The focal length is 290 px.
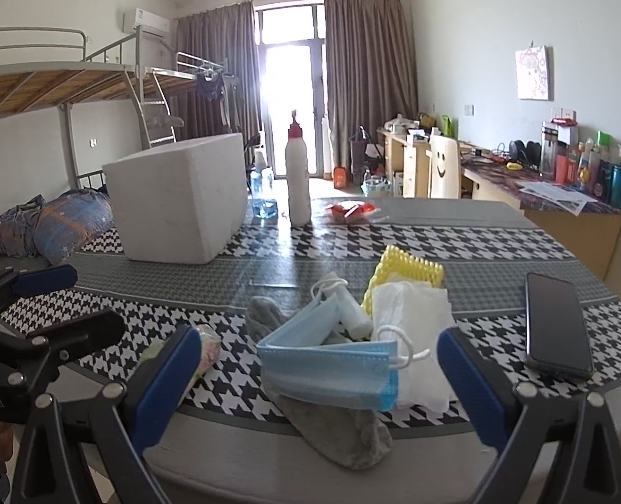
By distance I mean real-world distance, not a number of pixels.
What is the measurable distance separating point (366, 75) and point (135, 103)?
9.204 feet

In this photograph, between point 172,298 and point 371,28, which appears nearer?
point 172,298

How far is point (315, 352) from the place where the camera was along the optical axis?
0.502ft

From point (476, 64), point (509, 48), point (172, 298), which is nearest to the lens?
point (172, 298)

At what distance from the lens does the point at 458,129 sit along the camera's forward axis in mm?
2080

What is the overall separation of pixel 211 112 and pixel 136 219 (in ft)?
12.353

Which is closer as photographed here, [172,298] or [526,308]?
[526,308]

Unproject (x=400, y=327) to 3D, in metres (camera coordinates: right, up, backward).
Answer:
(0.067, -0.057, -0.206)

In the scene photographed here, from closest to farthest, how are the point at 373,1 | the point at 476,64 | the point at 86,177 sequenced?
1. the point at 476,64
2. the point at 86,177
3. the point at 373,1

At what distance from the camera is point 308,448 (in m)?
0.154

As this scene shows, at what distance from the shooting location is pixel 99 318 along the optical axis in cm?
10.0

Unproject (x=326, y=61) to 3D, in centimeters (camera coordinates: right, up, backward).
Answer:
(19.2, 242.2, -310.7)

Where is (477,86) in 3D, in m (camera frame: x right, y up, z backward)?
(1.211, 1.211, -1.598)

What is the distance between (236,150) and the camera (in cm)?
42.4

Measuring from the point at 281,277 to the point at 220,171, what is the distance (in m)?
0.176

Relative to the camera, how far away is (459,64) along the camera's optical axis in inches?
70.29

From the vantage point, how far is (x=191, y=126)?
3556 mm

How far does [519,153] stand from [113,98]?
3.479 metres

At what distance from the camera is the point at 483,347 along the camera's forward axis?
0.698 ft

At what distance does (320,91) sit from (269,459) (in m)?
3.963

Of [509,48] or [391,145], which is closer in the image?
[509,48]

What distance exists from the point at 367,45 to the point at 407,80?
68.5cm

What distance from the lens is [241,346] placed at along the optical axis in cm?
24.3
